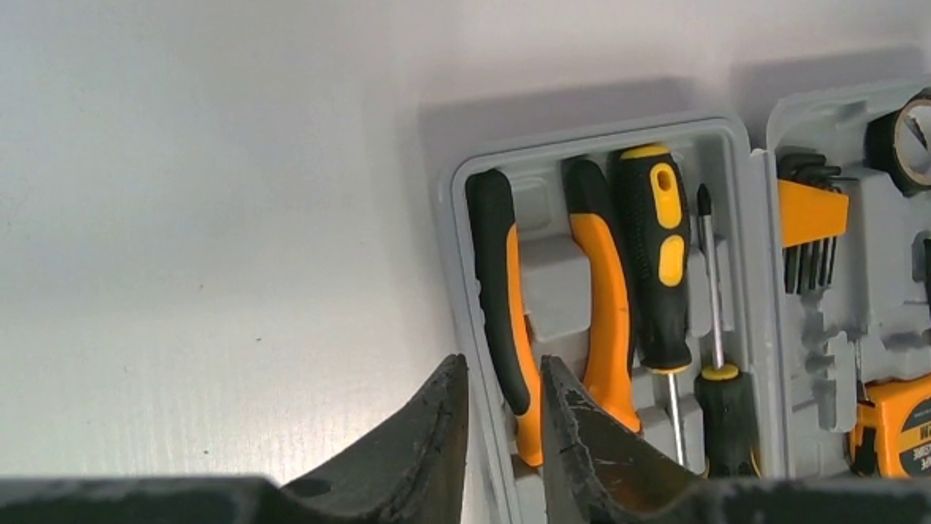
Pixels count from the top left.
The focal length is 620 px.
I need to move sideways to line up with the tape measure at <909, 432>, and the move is 187 millimetres to the right.
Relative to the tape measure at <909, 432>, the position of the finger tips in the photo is higher.
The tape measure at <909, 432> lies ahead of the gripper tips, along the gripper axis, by 49 millimetres.
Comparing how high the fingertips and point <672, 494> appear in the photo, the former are higher.
